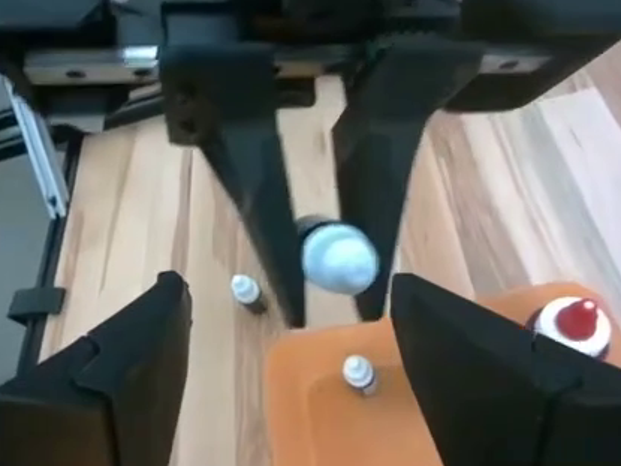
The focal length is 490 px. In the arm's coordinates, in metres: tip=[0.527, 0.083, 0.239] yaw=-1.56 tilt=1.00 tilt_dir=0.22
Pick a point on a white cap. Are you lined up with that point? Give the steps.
White cap: pixel (338, 255)
Going straight down, the gripper lands at: (386, 455)
Offset right in the image ≈ 0.010 m, after correcting for the viewing angle (in raw pixels, the point is left of the landing spot)
Offset up in the image ≈ 0.013 m
Image right, in the arm's axes = (cos(yaw), sin(yaw)) = (cos(-1.56), sin(-1.56)) = (0.011, -1.000)
Image up, in the arm's axes = (-sin(yaw), cos(yaw)) = (1.000, 0.011)
Move = offset right × image right + offset up × image up = 0.010 × (0.011, -1.000) + 0.013 × (1.000, 0.011) = (0.013, -0.010) m
New position = tip + move = (0.527, 0.083) + (0.013, -0.010) = (0.540, 0.073) m
Distance to move = √(0.013² + (-0.010)²) = 0.016 m
Lined up (within 0.02 m)? 0.016 < 0.02, so yes
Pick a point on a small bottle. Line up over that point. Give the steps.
Small bottle: pixel (246, 288)
Going straight down, the gripper lands at: (386, 455)
Offset right in the image ≈ -0.080 m
Offset up in the image ≈ 0.110 m
Image right, in the arm's axes = (cos(yaw), sin(yaw)) = (cos(-1.56), sin(-1.56)) = (0.011, -1.000)
Image up, in the arm's axes = (-sin(yaw), cos(yaw)) = (1.000, 0.011)
Move = offset right × image right + offset up × image up = -0.080 × (0.011, -1.000) + 0.110 × (1.000, 0.011) = (0.109, 0.081) m
New position = tip + move = (0.527, 0.083) + (0.109, 0.081) = (0.636, 0.164) m
Distance to move = √(0.109² + 0.081²) = 0.136 m
Lined up before moving (within 0.02 m)? 0.136 ≥ 0.02, so no
